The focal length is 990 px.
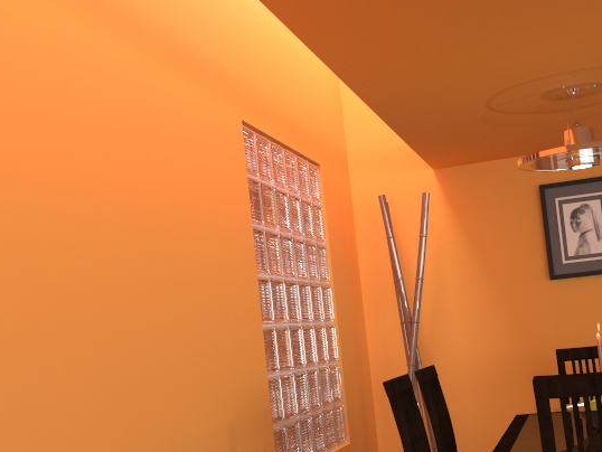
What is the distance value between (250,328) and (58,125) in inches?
49.2

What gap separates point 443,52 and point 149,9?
837 millimetres

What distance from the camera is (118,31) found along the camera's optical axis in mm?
2543

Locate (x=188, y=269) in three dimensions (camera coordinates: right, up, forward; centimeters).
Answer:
(-32, -12, 278)

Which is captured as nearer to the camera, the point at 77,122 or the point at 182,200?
the point at 77,122

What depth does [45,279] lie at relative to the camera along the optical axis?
2.02 meters

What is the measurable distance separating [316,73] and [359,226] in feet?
2.73

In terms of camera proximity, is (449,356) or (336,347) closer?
(336,347)

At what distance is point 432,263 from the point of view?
4895mm

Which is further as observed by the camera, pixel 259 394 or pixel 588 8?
pixel 259 394

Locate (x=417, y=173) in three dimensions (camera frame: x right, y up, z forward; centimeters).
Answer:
(58, 25, 496)

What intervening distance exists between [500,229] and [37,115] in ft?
10.3

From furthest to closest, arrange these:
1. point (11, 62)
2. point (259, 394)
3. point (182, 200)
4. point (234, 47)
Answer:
point (234, 47) → point (259, 394) → point (182, 200) → point (11, 62)

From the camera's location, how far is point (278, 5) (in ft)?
7.66

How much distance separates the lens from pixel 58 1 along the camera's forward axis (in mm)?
2250

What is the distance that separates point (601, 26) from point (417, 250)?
224 centimetres

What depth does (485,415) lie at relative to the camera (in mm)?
4766

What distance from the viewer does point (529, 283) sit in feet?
15.6

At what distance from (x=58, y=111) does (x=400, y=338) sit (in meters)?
3.03

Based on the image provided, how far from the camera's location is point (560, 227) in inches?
186

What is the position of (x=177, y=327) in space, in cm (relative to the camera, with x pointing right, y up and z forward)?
(-33, -27, 265)

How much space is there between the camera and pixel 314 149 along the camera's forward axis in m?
4.41

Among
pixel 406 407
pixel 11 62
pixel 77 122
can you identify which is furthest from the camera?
pixel 406 407
